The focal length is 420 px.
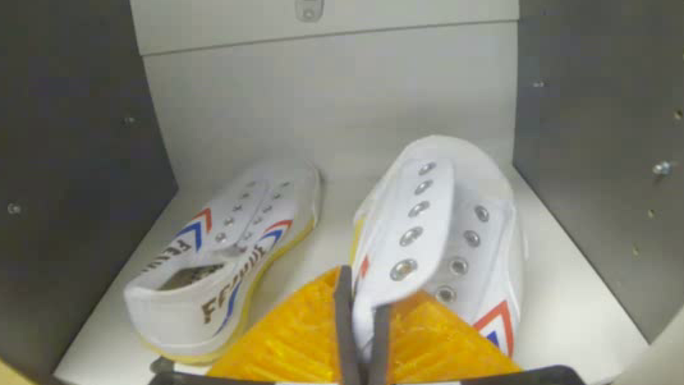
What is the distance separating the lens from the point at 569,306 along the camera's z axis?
0.731 feet

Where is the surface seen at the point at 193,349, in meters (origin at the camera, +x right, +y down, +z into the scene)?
(-0.077, 0.099, 0.198)

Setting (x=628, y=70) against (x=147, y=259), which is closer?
(x=628, y=70)

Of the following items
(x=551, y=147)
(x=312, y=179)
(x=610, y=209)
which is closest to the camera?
(x=610, y=209)

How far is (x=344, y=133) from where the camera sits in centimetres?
37.2

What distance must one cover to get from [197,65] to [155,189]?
0.443ft

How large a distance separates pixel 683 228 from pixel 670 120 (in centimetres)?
5.9

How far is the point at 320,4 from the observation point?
0.30 metres

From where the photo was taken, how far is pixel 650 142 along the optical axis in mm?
168

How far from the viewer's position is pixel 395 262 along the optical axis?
0.439ft

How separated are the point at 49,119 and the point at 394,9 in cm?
27.6

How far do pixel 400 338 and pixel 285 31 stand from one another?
0.29 meters

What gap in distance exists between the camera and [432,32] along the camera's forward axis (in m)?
0.31

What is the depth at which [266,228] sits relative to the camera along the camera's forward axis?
27.8 cm

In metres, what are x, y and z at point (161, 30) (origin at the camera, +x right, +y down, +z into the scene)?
(-0.160, -0.152, 0.313)

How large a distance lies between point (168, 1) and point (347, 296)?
31.0cm

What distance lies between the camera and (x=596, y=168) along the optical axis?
0.23 m

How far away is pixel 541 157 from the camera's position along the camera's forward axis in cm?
31.9

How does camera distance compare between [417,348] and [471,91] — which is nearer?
[417,348]

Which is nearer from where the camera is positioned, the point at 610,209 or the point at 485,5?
the point at 610,209

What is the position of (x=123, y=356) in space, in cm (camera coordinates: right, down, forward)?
(-13.2, 12.3, 21.4)

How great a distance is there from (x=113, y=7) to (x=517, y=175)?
39.7 centimetres

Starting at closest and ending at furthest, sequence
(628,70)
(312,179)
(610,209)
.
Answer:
(628,70) → (610,209) → (312,179)
